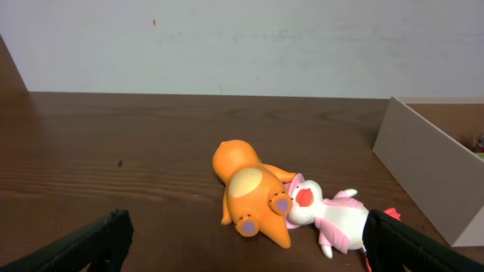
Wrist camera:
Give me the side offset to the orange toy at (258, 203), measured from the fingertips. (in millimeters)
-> right 14 mm
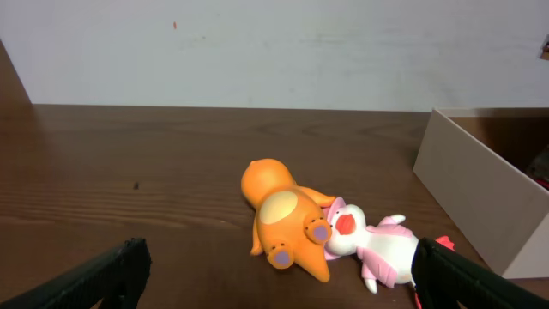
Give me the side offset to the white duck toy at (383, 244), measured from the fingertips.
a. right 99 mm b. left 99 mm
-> a. right 99 mm
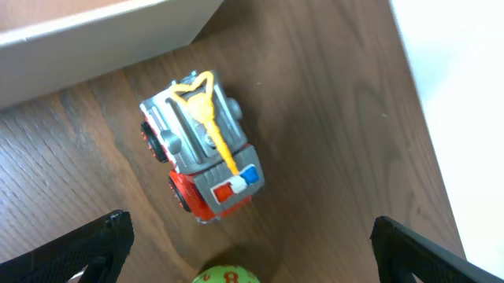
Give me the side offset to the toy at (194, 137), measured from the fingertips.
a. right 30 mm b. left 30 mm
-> b. left 30 mm
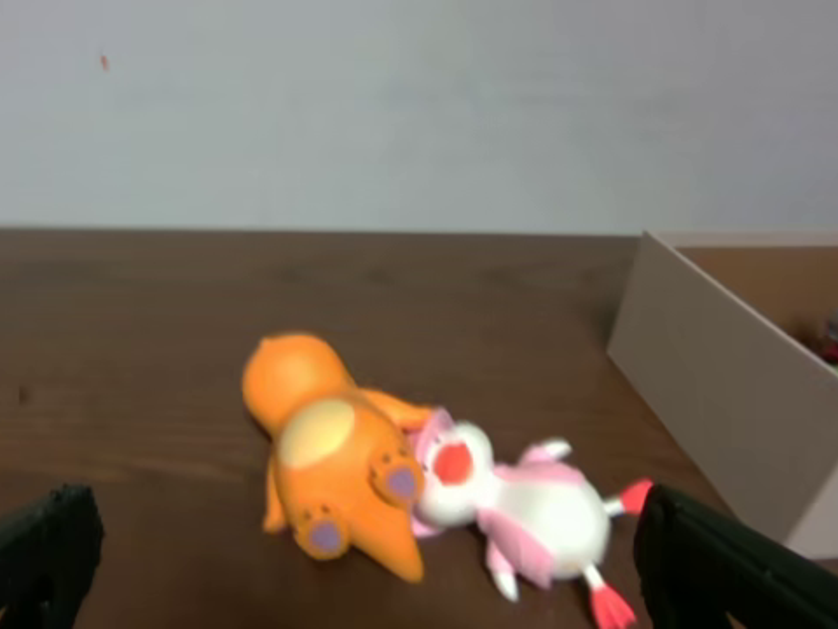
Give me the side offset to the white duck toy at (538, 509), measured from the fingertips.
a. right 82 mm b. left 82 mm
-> a. right 82 mm
